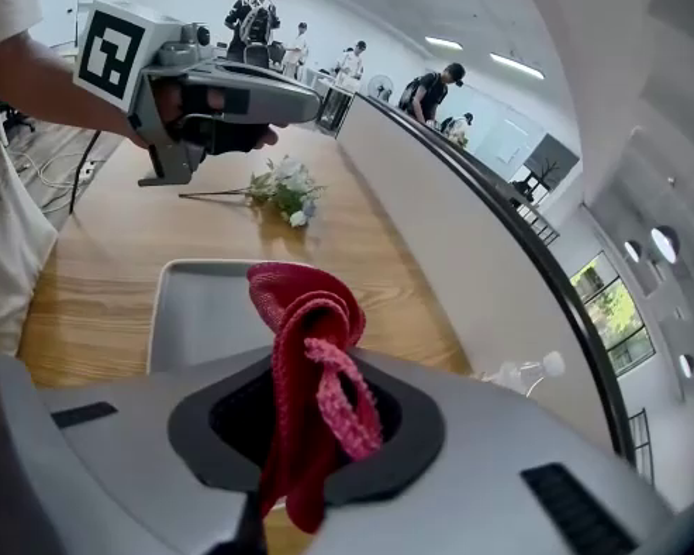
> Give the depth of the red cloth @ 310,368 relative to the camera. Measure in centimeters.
Estimated at 9.0 centimeters.
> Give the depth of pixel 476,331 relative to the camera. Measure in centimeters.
Estimated at 47.4 centimeters.
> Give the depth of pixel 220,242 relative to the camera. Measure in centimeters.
Estimated at 34.3 centimeters.
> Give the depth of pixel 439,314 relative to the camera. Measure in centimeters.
Estimated at 52.8 centimeters.
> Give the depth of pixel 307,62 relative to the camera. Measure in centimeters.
Estimated at 318.3 centimeters.
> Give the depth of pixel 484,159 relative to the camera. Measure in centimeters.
Estimated at 391.2 centimeters.
